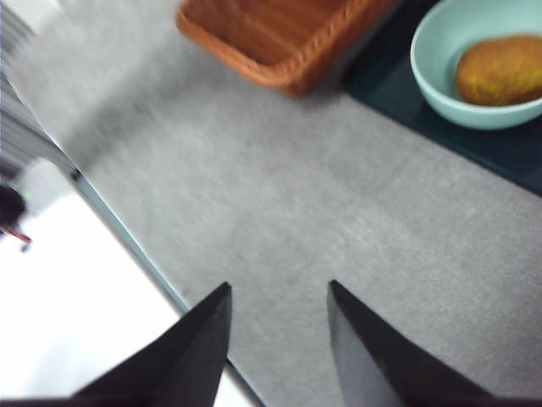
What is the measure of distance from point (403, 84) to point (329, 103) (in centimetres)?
7.0

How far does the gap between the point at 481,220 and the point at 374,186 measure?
0.085 m

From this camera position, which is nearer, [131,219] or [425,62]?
[425,62]

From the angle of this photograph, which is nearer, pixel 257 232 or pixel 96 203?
pixel 257 232

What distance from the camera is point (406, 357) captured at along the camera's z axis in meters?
0.078

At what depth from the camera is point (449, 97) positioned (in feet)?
1.074

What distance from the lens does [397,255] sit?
0.985 feet

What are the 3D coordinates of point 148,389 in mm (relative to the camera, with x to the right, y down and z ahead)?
(-23, 33, 69)

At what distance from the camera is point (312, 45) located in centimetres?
33.2

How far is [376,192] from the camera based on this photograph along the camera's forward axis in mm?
327

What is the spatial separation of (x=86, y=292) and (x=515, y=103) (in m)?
0.418

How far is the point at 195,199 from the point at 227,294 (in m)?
0.287

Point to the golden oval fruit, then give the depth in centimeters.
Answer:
[501,69], 28.2 centimeters

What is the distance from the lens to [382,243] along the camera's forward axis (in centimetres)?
30.8

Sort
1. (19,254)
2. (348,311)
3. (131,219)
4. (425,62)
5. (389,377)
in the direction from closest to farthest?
(389,377)
(348,311)
(425,62)
(131,219)
(19,254)

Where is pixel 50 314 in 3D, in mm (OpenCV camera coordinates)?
(-233, 114, 392)

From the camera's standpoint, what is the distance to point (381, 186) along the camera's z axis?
0.328m

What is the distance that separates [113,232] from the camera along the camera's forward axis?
1.356ft
